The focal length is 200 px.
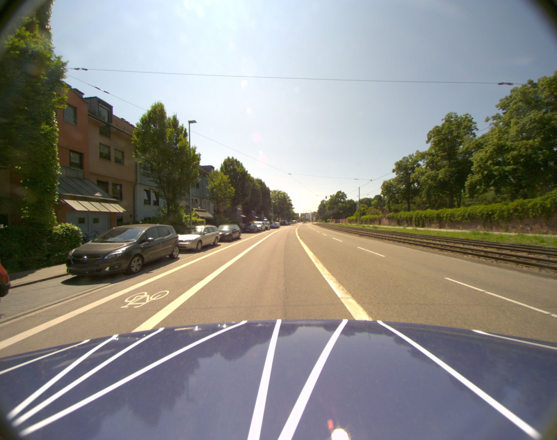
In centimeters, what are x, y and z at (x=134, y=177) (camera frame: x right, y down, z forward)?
(-1259, -385, 1700)

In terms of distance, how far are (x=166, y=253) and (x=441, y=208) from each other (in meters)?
55.4

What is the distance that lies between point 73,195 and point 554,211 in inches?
1305

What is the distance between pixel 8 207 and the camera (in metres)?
9.83

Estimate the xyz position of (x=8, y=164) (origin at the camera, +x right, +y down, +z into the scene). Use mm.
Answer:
(-8730, -1854, 6307)

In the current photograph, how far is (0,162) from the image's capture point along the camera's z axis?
237 inches

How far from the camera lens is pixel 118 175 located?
15528 millimetres

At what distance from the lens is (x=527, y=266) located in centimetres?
775

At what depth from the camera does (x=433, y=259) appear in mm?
8987

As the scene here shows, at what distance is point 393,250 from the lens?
11.8 m

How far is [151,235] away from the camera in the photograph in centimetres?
751

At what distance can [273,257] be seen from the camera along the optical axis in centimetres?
900

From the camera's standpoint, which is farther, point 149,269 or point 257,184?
point 257,184

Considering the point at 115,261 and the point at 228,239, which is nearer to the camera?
the point at 115,261

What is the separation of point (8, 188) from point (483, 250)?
25.5 m

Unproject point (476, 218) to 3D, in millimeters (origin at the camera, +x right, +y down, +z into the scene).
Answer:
(22182, -402, 22020)

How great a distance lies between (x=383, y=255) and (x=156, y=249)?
10261 mm

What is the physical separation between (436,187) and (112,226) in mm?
41637

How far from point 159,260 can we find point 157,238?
84cm

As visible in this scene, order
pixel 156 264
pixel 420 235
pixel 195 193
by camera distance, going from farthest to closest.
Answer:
pixel 195 193, pixel 420 235, pixel 156 264

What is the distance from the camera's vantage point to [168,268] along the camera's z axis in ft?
25.9

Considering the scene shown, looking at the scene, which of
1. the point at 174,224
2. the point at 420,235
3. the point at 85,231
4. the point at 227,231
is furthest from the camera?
the point at 420,235
